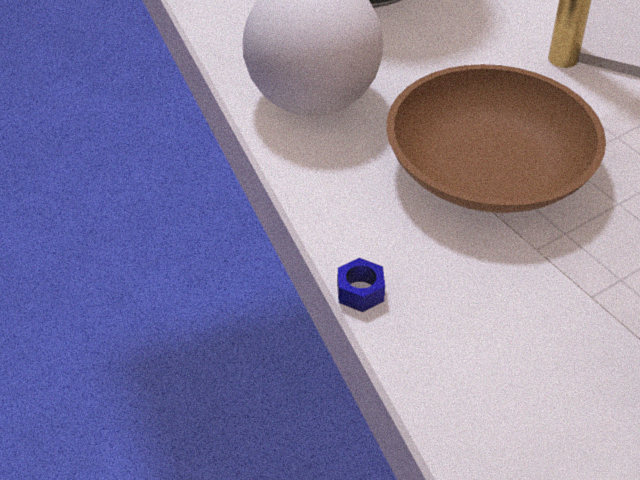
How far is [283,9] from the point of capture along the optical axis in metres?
0.413

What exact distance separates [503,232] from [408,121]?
0.199 feet

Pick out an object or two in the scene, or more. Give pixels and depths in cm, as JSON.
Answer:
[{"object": "bowl", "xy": [495, 137], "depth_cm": 43.4}, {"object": "ball", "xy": [312, 52], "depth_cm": 41.0}]

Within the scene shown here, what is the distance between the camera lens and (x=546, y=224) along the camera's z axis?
1.330 feet

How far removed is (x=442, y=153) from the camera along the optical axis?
427 millimetres

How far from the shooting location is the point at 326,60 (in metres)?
0.411

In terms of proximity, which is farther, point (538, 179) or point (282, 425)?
point (282, 425)

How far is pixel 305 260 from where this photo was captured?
395mm

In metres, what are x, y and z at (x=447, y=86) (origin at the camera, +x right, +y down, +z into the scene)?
(0.052, -0.062, 0.440)

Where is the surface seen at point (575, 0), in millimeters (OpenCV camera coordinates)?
(106, -99, 450)

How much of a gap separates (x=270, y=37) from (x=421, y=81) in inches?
2.54

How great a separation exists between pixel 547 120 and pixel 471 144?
0.108 ft

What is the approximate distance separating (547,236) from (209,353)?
813 mm

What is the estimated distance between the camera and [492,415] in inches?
13.61

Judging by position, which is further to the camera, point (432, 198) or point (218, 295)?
point (218, 295)

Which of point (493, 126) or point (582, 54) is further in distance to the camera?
point (582, 54)

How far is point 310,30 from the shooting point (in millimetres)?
409

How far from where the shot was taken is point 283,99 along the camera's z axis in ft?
1.397
